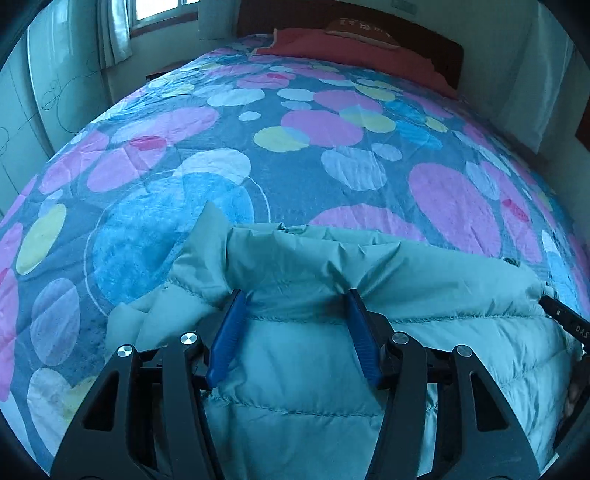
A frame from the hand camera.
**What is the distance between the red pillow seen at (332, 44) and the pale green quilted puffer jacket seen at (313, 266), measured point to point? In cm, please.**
108.3 cm.

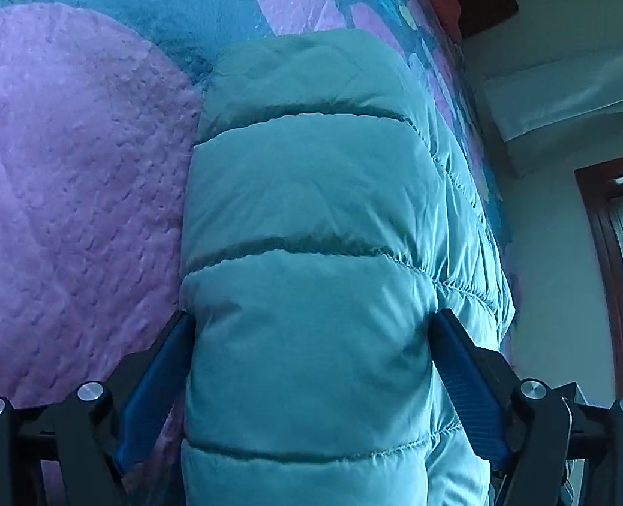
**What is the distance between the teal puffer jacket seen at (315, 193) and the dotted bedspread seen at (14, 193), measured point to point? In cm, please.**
9.0 cm.

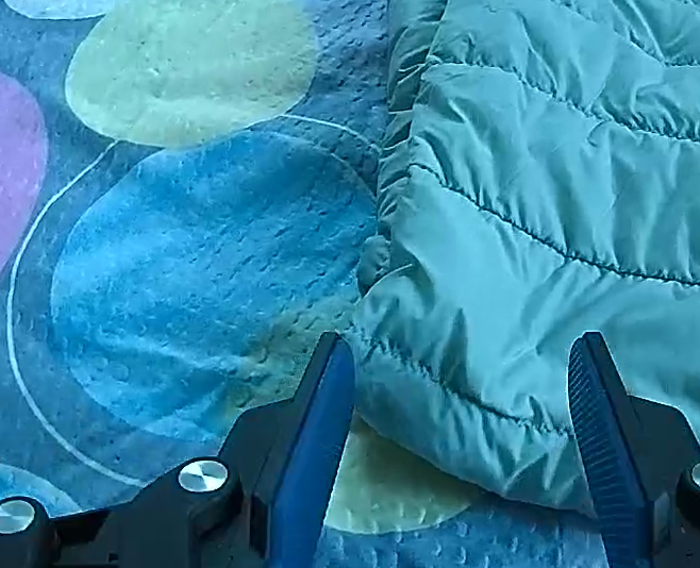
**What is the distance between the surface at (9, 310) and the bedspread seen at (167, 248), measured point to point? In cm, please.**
5.7 cm.

